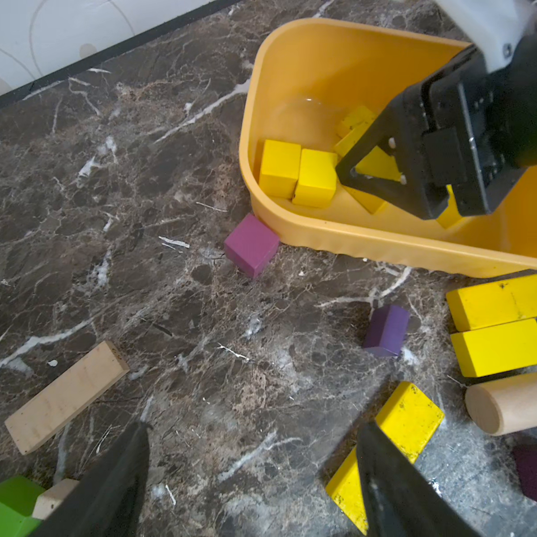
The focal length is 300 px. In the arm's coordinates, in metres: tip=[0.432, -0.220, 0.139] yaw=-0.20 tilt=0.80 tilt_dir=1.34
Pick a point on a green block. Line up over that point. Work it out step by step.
Green block: pixel (1, 513)
Where the gripper would land: (246, 403)
Offset right in the image ≈ -0.136 m
Offset up in the image ≈ -0.050 m
Image right, in the arm's axes = (cos(yaw), sin(yaw)) = (cos(-0.20), sin(-0.20)) = (0.980, -0.199)
Image up, in the arm's axes = (-sin(yaw), cos(yaw)) = (0.199, 0.980)
Move = offset right × image right + offset up × image up = -0.136 × (0.980, -0.199) + (-0.050) × (0.199, 0.980) = (-0.143, -0.022) m
Goal = tip + move = (0.432, -0.220) + (-0.143, -0.022) = (0.289, -0.242) m
Distance to move = √((-0.143)² + (-0.022)²) = 0.145 m
Lined up before the move (within 0.02 m)? 0.145 ≥ 0.02, so no
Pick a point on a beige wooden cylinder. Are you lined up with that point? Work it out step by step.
Beige wooden cylinder: pixel (532, 399)
Where the gripper would land: (246, 403)
Offset right in the image ≈ 0.187 m
Offset up in the image ≈ 0.004 m
Image right, in the arm's axes = (cos(yaw), sin(yaw)) = (cos(-0.20), sin(-0.20)) = (0.980, -0.199)
Image up, in the arm's axes = (-sin(yaw), cos(yaw)) = (0.199, 0.980)
Move = offset right × image right + offset up × image up = 0.187 × (0.980, -0.199) + 0.004 × (0.199, 0.980) = (0.184, -0.033) m
Goal = tip + move = (0.432, -0.220) + (0.184, -0.033) = (0.616, -0.253) m
Distance to move = √(0.184² + (-0.033)²) = 0.187 m
Lined up (within 0.02 m)? 0.187 ≥ 0.02, so no
